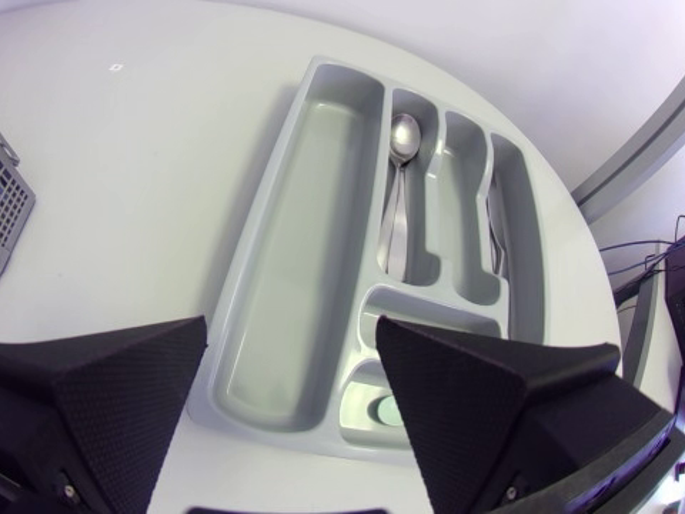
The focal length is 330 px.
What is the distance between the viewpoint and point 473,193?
13.21 inches

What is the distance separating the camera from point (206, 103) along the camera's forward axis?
30.6 cm

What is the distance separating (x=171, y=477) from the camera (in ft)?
0.535

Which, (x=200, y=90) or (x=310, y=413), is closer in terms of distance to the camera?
(x=310, y=413)

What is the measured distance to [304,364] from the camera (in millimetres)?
228

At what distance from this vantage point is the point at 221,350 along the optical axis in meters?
0.181

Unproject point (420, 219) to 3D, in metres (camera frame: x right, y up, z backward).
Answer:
(0.074, 0.035, -0.298)

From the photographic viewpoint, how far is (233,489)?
174 mm

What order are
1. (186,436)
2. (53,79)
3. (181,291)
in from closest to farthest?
(186,436)
(181,291)
(53,79)

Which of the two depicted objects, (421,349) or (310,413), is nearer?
(421,349)

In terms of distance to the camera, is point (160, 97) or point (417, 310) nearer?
point (417, 310)

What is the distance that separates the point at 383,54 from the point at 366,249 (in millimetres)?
406

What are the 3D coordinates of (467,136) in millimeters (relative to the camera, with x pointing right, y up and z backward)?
(155, 142, -354)

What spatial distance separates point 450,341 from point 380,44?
22.07 inches

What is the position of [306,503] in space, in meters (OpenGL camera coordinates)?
(-0.018, -0.179, -0.185)

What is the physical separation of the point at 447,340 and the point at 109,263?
0.812 feet

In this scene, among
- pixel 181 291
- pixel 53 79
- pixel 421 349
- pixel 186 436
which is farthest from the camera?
pixel 53 79

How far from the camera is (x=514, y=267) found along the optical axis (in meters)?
0.325

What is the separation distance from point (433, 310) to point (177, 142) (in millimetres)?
278

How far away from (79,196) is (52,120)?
0.139 meters

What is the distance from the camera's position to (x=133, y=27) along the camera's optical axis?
337 mm

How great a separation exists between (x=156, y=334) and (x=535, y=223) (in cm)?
35.9

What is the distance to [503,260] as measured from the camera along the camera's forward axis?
32.8cm
